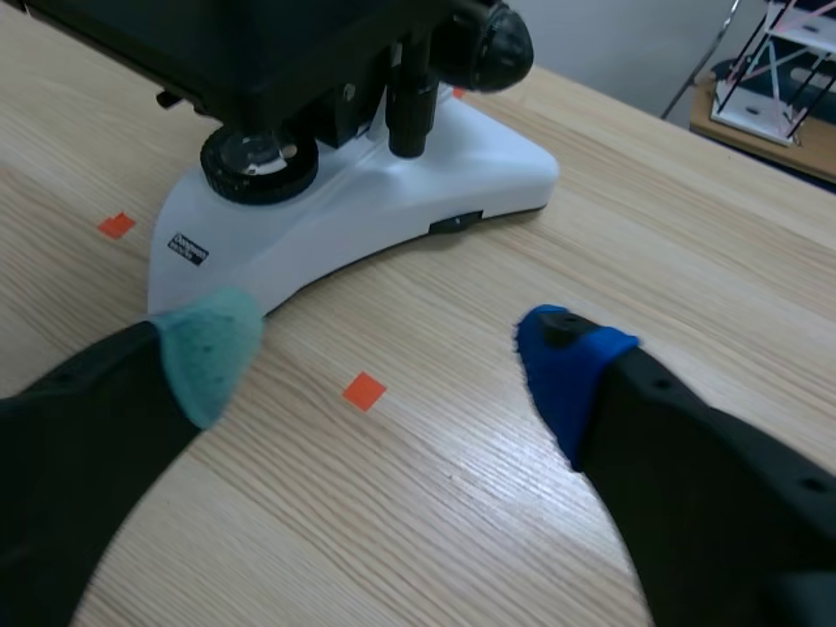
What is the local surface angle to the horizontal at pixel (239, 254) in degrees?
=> 29
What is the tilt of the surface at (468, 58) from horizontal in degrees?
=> 75
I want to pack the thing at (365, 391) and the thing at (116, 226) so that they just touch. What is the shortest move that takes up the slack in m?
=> 0.196
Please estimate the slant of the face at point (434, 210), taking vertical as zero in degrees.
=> 6
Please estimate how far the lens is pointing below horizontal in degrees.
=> 57
